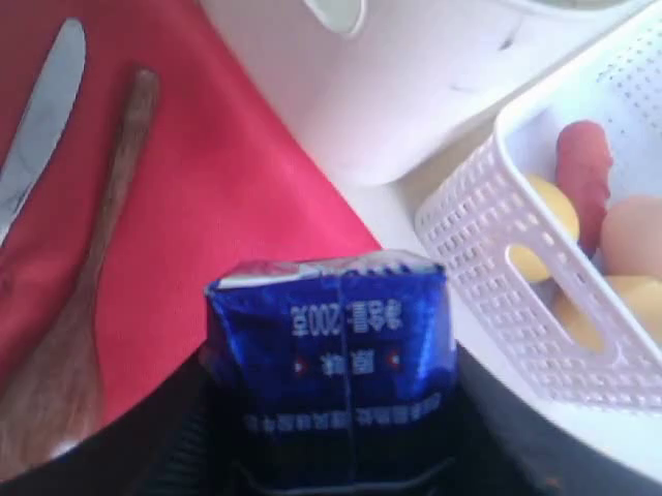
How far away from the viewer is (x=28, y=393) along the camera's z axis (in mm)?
181

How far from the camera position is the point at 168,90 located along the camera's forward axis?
0.800 feet

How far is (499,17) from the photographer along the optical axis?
0.140 m

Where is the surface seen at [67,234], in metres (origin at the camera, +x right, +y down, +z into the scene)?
(-0.108, 0.003, 0.213)

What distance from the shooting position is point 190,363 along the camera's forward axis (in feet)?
0.322

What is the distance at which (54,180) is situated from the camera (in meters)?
0.219

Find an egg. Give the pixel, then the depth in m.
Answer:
(632,234), 0.256 m

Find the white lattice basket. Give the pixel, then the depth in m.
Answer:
[517, 257], 0.221 m

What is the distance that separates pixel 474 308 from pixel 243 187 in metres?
0.131

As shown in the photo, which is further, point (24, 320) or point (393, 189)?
point (393, 189)

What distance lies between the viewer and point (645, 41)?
1.030 feet

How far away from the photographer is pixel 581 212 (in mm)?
270

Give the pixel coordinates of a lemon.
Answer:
[562,210]

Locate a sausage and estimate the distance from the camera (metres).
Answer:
(583,169), 0.280 metres

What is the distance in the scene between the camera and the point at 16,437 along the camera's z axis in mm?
176

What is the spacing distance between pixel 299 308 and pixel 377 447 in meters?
0.026

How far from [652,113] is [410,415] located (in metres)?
0.341

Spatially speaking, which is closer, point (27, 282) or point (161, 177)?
point (27, 282)

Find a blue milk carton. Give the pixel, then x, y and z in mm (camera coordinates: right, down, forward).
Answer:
(331, 341), at (0, 18, 81)

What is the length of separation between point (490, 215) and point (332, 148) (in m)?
0.075

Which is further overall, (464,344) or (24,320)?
(464,344)

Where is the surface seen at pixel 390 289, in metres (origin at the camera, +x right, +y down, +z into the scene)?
(0.010, 0.010, 0.081)
